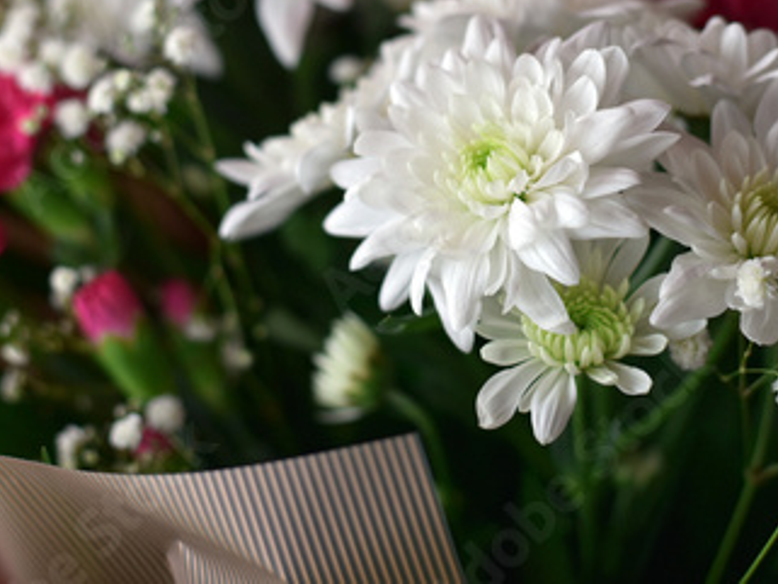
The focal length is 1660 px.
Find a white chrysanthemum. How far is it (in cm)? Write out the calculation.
Location: (498, 175)
Edge pixels: (352, 267), (626, 73)
Size in pixels = √((626 - 352)² + (267 - 73)²) = 336 px
Actual size ≈ 6.3 cm
Distance from the camera = focal length · actual size / size in pixels = 1660 · 6.3 / 336 = 31.1 cm
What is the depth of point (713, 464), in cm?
37.7
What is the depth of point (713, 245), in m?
0.307
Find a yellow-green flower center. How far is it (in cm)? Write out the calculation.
Location: (592, 328)
Edge pixels: (531, 352), (641, 301)
Size in pixels = √((641 - 531)² + (352 - 301)²) = 121 px
Actual size ≈ 2.3 cm
Distance from the camera = focal length · actual size / size in pixels = 1660 · 2.3 / 121 = 31.6 cm
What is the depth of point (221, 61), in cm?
45.6
